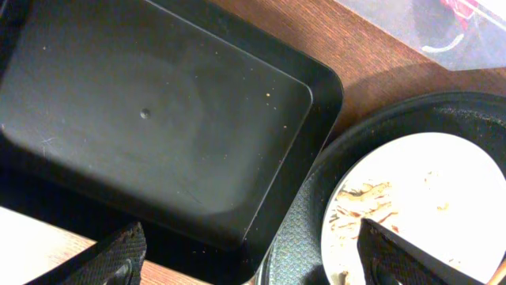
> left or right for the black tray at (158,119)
Left.
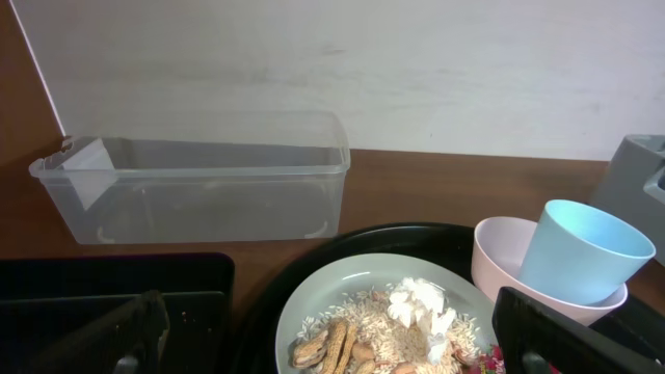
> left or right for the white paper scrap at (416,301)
Right.
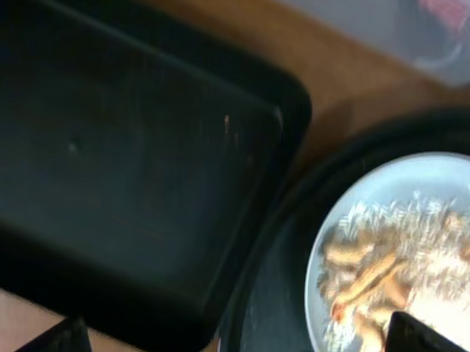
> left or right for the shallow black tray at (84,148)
Left.
